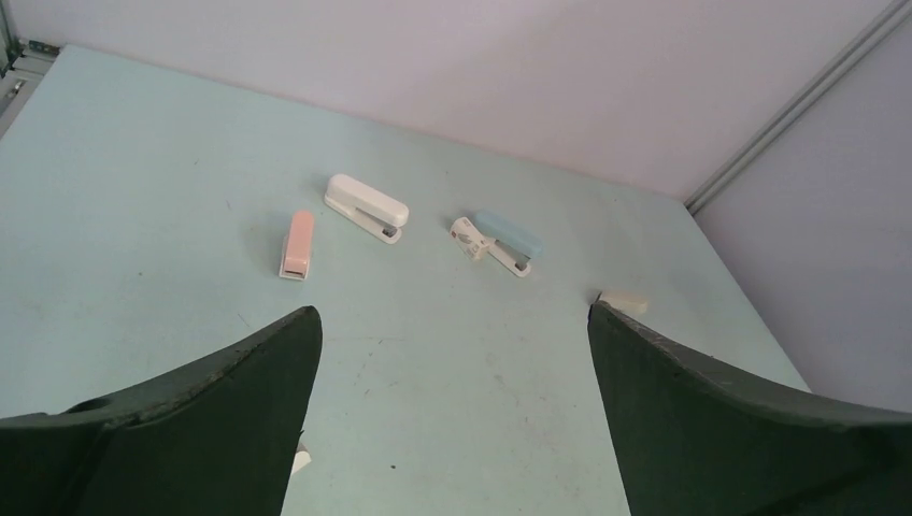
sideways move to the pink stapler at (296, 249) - Left by 6.3 inches.
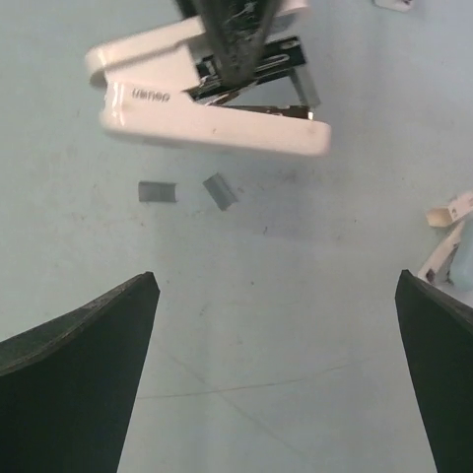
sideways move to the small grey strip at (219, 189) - Left by 1.7 inches.
